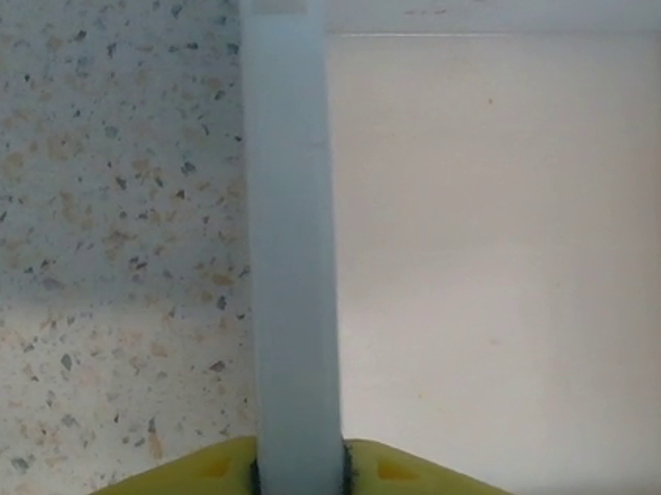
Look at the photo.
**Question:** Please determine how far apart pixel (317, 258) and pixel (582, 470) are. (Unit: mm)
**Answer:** A string stretched from pixel (317, 258) to pixel (582, 470) would measure 121 mm.

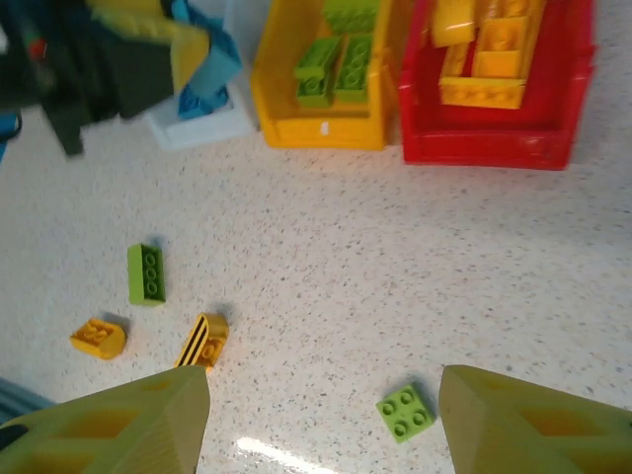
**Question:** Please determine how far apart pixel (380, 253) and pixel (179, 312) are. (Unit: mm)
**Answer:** A string stretched from pixel (380, 253) to pixel (179, 312) would measure 223 mm.

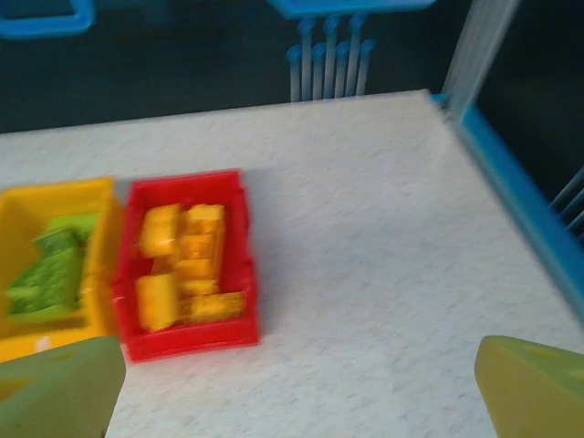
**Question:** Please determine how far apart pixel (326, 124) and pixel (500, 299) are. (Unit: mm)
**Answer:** A string stretched from pixel (326, 124) to pixel (500, 299) would measure 343 mm.

